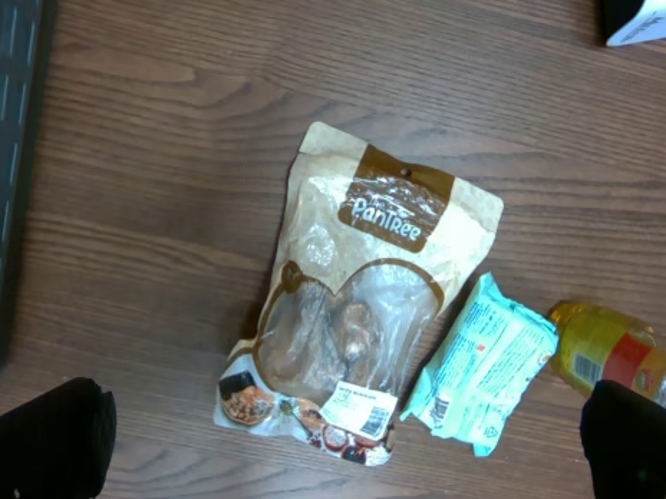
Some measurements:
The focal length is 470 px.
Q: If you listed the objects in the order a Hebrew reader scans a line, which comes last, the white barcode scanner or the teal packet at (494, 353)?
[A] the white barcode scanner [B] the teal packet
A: B
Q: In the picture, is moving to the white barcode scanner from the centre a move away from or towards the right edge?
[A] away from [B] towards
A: B
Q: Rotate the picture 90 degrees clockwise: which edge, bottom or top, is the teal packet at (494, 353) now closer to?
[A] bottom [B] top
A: A
